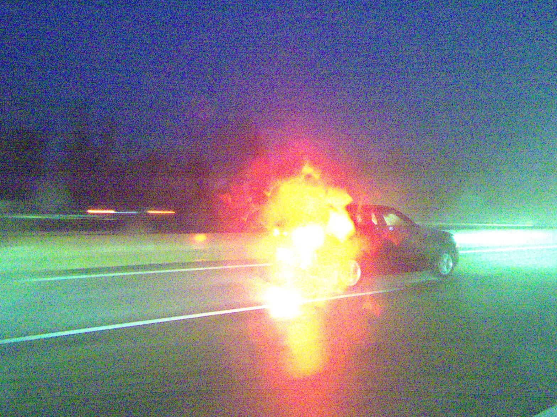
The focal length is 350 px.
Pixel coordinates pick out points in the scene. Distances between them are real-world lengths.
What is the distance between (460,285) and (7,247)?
10.0 metres

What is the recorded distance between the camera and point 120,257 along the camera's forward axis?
30.5 ft

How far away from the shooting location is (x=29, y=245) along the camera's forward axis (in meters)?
8.57

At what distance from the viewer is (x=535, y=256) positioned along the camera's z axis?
11470 millimetres

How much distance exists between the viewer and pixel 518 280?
24.6 ft

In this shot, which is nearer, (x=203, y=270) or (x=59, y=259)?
(x=203, y=270)

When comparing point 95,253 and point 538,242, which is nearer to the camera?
point 95,253

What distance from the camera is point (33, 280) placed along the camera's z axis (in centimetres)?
789

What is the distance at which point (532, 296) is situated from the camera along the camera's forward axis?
6077 mm

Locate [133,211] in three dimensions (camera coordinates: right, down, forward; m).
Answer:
(-14.98, 0.32, 37.24)

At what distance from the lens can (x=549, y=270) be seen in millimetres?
8516

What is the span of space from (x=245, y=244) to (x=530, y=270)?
8.11 metres

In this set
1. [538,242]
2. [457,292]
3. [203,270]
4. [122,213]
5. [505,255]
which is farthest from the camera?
[122,213]

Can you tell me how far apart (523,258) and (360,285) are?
304 inches

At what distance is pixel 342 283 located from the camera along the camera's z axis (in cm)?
699

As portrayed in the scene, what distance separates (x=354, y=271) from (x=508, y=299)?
107 inches

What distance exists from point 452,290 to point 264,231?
12.5 ft

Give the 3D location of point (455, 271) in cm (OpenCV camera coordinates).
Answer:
(455, 155, 872)

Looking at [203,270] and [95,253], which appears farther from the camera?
[95,253]

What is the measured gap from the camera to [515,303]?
569 centimetres

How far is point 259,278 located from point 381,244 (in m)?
2.93

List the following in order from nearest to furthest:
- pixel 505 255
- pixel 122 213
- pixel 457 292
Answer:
pixel 457 292 < pixel 505 255 < pixel 122 213

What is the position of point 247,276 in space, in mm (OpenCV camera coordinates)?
(-507, 1070, 5763)
